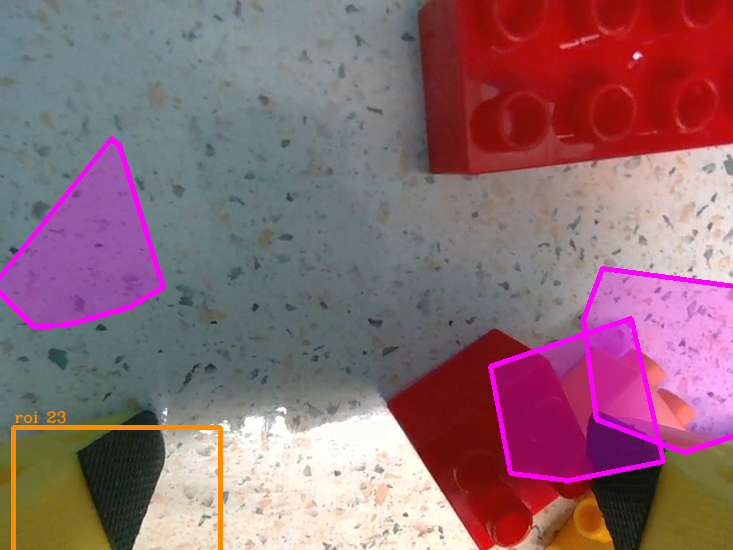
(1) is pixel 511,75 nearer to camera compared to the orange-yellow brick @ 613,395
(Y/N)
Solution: Y
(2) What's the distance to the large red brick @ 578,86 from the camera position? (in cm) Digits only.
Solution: 7.5
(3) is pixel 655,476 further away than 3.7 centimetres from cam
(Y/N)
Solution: Y
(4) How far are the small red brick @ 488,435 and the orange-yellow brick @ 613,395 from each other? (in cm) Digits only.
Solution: 3.3
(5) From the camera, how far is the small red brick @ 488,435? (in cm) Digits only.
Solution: 8.7
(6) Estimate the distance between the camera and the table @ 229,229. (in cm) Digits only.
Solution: 8.7
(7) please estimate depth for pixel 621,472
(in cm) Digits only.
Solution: 8.0
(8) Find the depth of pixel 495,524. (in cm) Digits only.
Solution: 8.4
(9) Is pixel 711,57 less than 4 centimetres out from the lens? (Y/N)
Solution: N
